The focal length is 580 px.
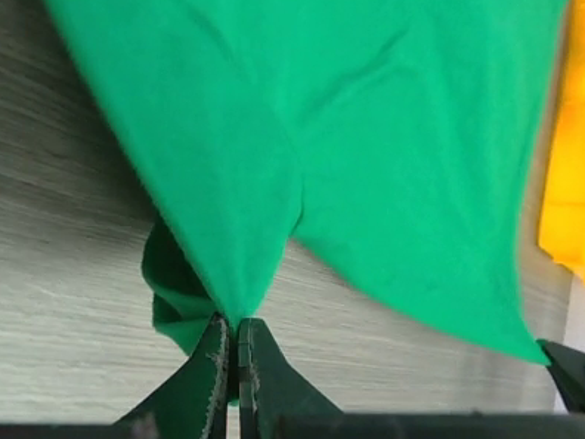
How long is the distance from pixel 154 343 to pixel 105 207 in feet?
0.234

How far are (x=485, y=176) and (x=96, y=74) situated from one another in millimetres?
413

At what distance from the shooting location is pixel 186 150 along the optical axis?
0.267 m

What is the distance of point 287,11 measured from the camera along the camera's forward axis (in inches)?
13.00

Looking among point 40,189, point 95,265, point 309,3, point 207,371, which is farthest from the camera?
point 309,3

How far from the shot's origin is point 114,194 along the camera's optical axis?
25.8 cm

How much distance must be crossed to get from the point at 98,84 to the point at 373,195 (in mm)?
221

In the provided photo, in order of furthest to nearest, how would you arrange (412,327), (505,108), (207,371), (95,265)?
1. (505,108)
2. (412,327)
3. (95,265)
4. (207,371)

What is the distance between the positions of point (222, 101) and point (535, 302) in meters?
0.553

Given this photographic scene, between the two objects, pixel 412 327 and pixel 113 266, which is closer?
pixel 113 266

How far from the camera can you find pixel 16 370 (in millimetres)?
224

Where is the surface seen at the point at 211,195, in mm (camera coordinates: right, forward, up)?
(-38, 274, 11)

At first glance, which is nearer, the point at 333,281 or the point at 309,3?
the point at 309,3

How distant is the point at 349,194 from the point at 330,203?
0.073ft

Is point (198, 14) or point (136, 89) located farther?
point (198, 14)

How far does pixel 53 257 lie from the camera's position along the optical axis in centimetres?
23.6

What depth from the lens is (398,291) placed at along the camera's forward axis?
17.54 inches

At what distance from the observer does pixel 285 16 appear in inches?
12.95

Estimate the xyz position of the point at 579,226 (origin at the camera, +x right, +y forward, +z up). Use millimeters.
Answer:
(316, 661, -9)

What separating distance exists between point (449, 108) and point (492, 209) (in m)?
0.130

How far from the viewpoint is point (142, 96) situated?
25.2cm

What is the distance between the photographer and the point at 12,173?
0.222m

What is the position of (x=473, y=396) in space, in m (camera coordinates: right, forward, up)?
(0.179, 0.578, -0.176)
